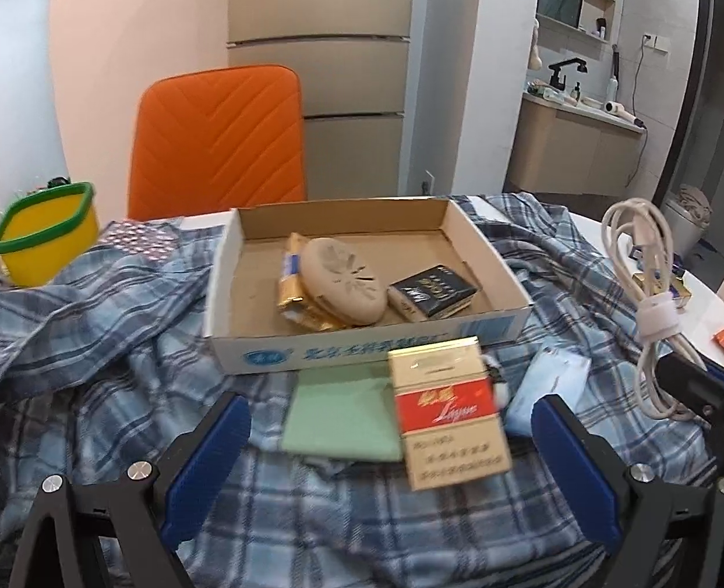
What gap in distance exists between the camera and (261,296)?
0.986 ft

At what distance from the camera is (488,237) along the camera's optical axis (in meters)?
0.400

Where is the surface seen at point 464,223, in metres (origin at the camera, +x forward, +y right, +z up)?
(0.355, 0.105, 0.073)

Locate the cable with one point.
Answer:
[646,279]

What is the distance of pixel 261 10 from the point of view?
0.698m

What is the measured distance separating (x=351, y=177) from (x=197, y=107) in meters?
0.620

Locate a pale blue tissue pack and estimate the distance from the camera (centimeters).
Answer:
(553, 384), 21.0 centimeters

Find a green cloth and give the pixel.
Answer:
(341,413)

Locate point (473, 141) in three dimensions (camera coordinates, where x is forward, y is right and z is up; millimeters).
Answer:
(1169, 398, 557)

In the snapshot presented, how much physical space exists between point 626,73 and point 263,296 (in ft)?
7.312

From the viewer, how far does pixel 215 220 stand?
41.9 centimetres

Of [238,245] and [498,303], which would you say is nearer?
[498,303]

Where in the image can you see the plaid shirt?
(70, 326)

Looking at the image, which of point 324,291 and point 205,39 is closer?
point 324,291

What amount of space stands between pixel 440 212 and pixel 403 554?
34.1 centimetres

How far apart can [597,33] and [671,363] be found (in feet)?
6.978

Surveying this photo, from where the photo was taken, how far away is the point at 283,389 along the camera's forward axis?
0.234m

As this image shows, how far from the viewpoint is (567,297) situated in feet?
1.035

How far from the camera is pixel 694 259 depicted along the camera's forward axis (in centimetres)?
165.1

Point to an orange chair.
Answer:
(221, 140)

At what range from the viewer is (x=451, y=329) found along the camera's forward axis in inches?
9.72

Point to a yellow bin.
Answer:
(46, 238)

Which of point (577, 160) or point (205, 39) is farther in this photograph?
point (577, 160)
